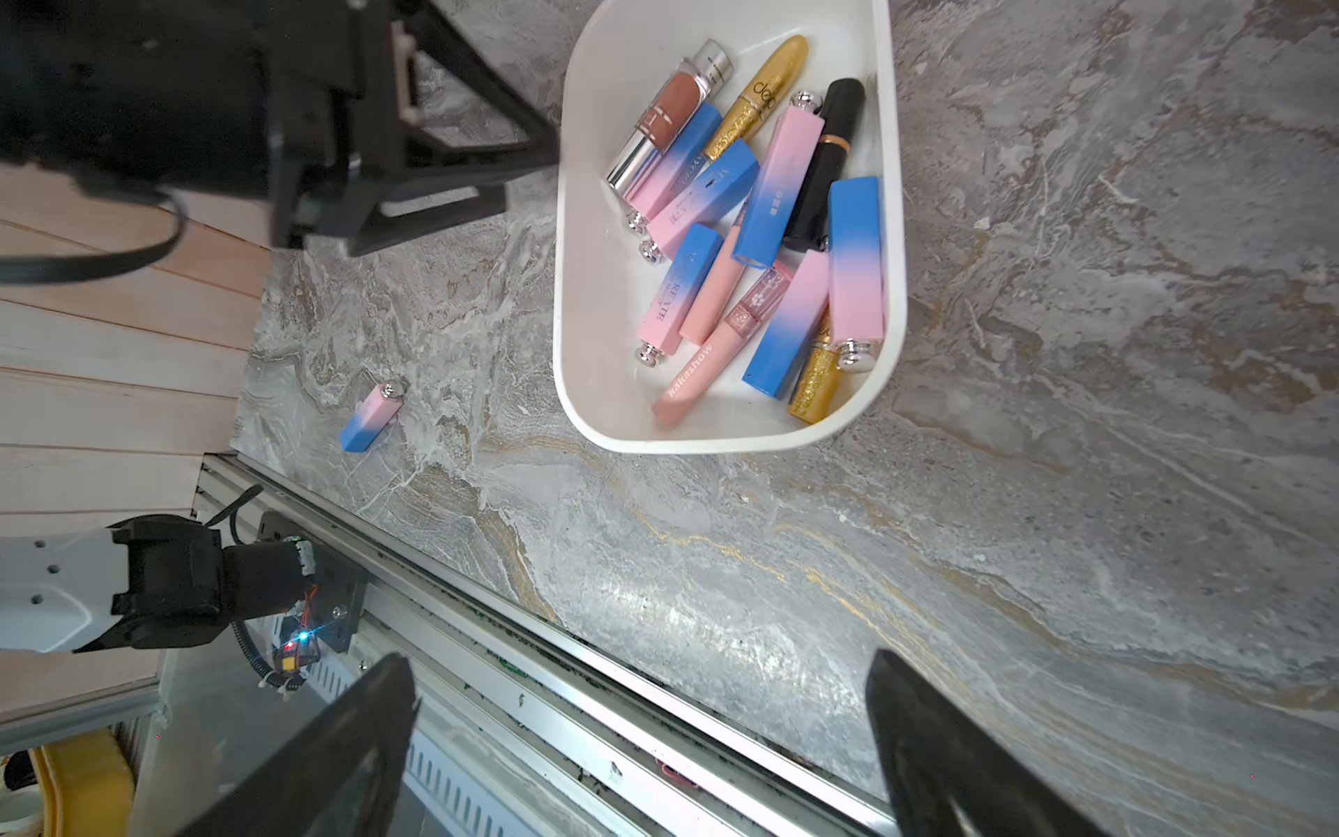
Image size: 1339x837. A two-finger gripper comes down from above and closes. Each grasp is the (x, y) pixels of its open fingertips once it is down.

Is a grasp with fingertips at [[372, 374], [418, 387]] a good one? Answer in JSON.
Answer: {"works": false, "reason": "slips"}

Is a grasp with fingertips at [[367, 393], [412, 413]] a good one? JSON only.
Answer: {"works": true}

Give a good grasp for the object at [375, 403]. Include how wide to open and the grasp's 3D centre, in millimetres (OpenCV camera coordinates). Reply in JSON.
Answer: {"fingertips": [[382, 372], [401, 430]], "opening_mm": 64, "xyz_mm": [-232, -11, 429]}

